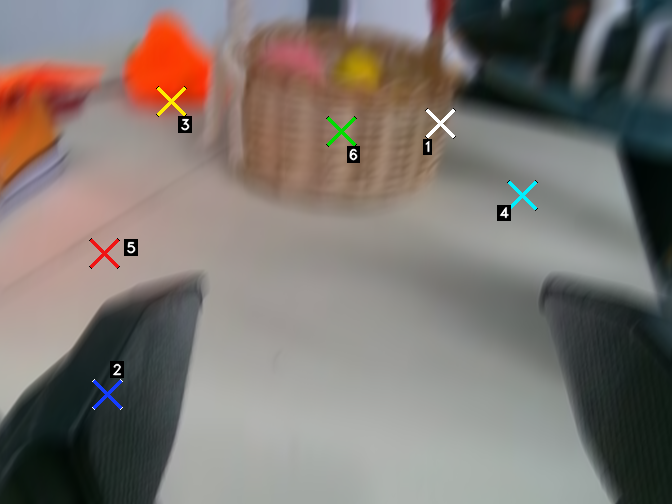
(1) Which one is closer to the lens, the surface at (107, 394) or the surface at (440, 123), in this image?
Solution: I'd say the surface at (107, 394).
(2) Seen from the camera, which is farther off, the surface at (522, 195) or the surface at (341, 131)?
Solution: That's the surface at (522, 195).
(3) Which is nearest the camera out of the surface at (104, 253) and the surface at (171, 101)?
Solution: Looks like the surface at (104, 253).
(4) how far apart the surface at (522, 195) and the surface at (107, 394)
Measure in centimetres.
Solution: Roughly 47.4 centimetres in a straight line.
